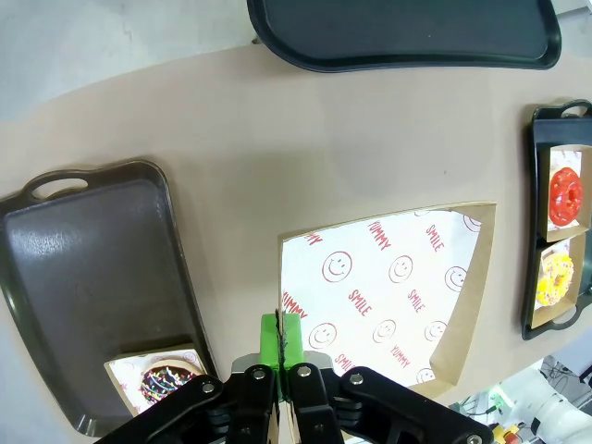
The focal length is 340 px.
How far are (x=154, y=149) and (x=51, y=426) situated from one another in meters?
0.54

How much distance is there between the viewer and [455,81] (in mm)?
367

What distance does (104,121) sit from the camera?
1.067 feet

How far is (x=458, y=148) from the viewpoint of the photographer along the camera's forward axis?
38.8 cm

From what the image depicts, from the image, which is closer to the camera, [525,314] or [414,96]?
[414,96]

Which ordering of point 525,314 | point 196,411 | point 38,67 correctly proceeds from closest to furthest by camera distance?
point 196,411, point 38,67, point 525,314

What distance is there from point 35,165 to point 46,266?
13.1cm

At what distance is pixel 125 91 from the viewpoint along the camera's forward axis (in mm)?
321

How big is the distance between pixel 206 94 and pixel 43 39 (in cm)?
24.5

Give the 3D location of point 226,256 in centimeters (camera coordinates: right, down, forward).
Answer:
(-8.0, 3.5, 38.0)

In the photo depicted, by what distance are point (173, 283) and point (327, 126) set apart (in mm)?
255

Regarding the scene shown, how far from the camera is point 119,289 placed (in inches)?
14.47

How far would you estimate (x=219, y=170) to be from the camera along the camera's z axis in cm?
35.7

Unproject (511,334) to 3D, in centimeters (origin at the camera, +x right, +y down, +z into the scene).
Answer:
(38.1, 19.0, 48.3)

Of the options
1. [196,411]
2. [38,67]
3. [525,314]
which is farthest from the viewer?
[525,314]

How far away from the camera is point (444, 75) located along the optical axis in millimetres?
363

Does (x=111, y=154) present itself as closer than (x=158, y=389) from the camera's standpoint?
Yes

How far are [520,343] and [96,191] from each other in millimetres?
710

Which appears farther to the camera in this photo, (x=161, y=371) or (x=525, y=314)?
(x=525, y=314)

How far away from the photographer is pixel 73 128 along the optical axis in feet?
1.05

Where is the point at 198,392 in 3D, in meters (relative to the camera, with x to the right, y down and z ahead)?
(-0.029, 0.050, 0.090)

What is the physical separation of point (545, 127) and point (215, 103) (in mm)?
471

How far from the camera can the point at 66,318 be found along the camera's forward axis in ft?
1.20
